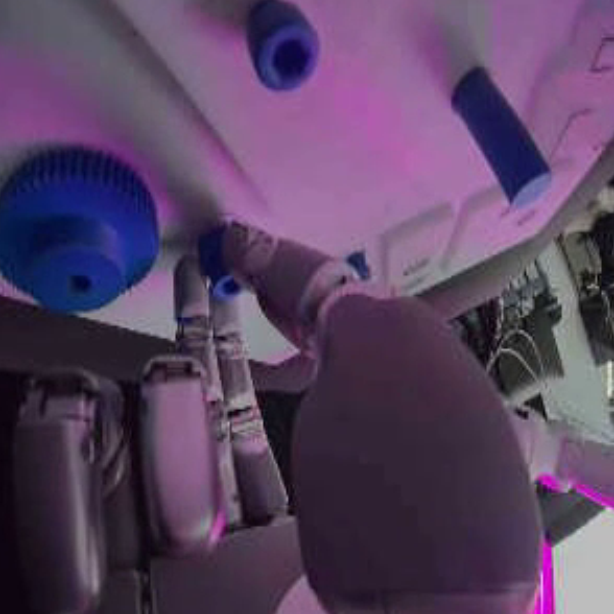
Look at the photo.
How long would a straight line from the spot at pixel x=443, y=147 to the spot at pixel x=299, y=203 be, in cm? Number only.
6.8
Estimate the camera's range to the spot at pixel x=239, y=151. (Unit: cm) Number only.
8.2
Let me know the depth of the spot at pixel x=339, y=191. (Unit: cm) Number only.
12.4
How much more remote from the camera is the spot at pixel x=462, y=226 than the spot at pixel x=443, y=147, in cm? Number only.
7.8
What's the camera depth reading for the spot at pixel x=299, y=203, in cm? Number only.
11.9
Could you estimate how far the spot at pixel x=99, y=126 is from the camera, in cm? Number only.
6.3
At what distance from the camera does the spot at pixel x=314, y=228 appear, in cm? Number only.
14.6
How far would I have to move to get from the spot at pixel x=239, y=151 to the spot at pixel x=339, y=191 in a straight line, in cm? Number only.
5.5
